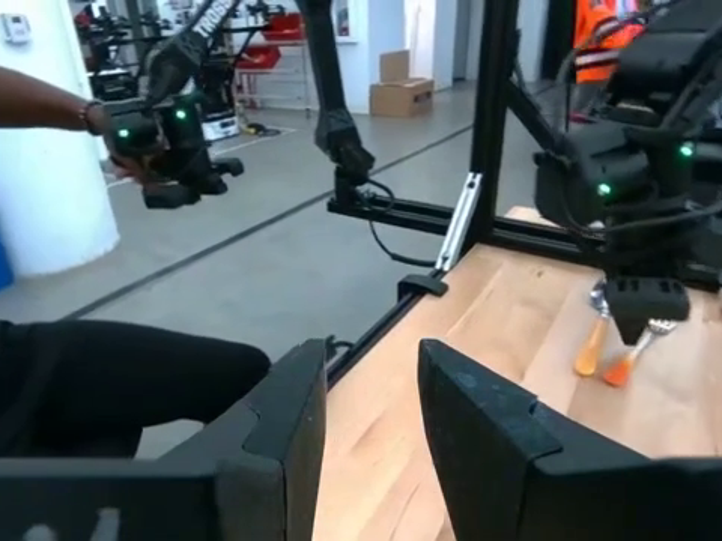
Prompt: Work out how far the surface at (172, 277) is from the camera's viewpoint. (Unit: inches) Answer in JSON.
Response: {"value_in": 97}

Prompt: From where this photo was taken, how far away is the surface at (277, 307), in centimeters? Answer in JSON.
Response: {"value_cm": 217}

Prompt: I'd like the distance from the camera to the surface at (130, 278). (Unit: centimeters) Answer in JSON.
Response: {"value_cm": 245}

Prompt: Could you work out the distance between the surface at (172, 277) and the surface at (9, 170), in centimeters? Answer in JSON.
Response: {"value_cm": 91}

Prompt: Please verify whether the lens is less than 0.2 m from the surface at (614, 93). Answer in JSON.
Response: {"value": false}

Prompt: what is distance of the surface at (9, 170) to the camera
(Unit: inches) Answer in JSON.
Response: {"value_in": 87}

